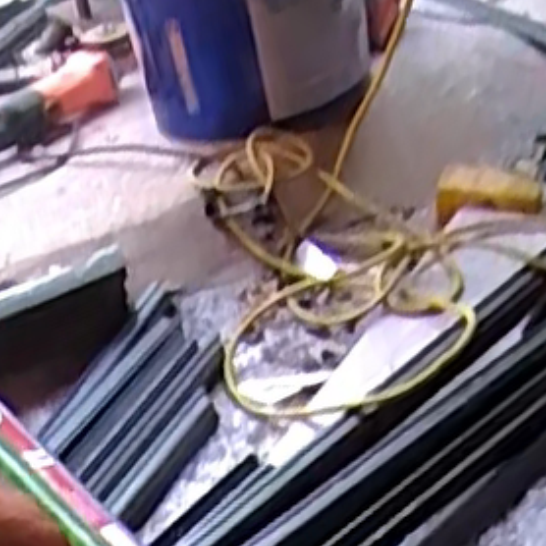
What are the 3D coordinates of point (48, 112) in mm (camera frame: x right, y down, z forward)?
(-278, -198, 1450)

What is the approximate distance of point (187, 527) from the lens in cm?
90.4

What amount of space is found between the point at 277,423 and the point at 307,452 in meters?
0.072

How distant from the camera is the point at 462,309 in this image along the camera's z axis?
108.0cm

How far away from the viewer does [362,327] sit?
1.114 meters

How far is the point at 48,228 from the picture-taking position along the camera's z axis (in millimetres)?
1218

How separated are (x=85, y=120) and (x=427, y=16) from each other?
44.8 cm

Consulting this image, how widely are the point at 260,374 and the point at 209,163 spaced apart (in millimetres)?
282

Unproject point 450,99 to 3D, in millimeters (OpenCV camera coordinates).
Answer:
(204, -200, 1395)

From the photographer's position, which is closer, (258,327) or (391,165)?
(258,327)

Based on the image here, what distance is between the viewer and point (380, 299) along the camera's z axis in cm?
112.6

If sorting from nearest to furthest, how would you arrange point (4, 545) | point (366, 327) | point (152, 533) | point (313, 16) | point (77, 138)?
point (4, 545) → point (152, 533) → point (366, 327) → point (313, 16) → point (77, 138)

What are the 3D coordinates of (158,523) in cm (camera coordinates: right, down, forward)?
(-9.2, 20.0, 92.6)

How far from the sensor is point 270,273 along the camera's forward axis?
120.6cm

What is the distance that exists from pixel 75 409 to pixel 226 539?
21.4cm

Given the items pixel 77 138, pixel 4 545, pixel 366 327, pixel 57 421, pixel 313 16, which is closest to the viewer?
pixel 4 545

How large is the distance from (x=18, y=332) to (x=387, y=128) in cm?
53.9

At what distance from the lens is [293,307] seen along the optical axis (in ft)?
3.734

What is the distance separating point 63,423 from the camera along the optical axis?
1.003m

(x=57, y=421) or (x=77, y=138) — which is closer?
(x=57, y=421)

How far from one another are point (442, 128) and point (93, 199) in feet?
1.355

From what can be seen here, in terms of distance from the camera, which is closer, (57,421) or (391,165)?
(57,421)

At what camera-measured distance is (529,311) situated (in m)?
1.093
